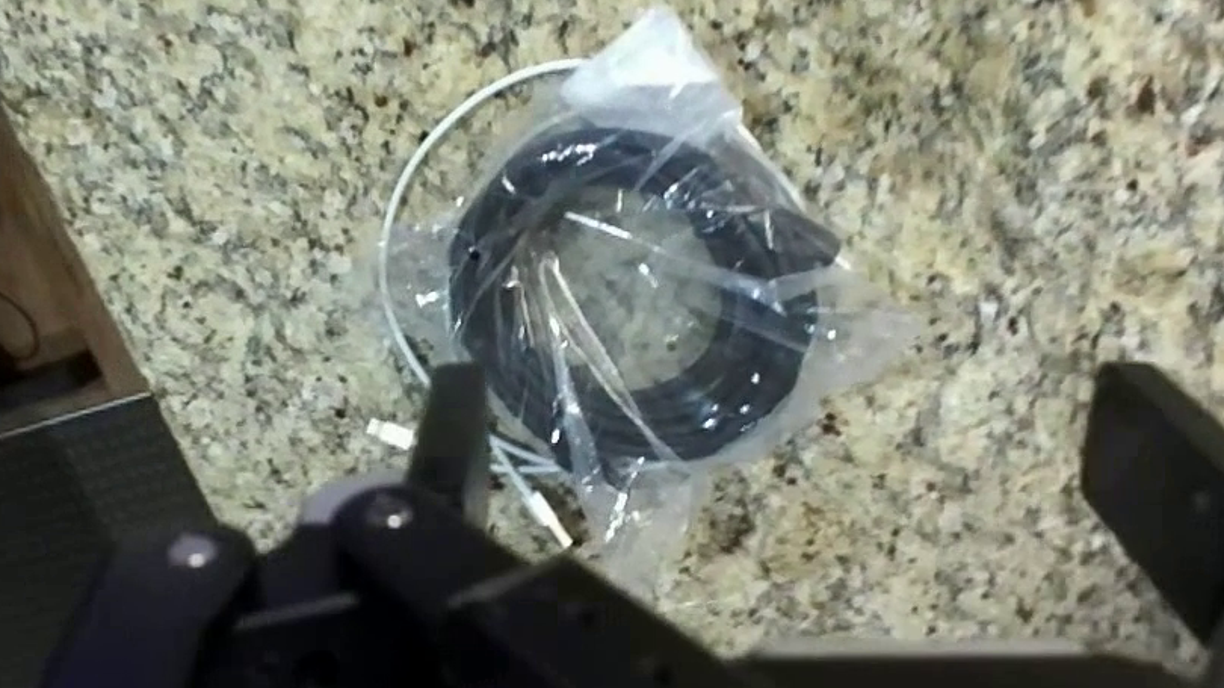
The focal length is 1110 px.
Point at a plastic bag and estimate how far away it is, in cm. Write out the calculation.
Location: (632, 274)
Edge pixels: (510, 138), (770, 446)
Span in the image = √((770 - 510)² + (446 - 138)²) = 403 px
Physical span ≈ 15.3 cm
Distance = focal length × physical span / span in the image = 1110 × 15.3 / 403 = 42.1 cm
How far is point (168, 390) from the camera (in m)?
0.468
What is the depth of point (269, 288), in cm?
44.2
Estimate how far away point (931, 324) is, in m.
0.402
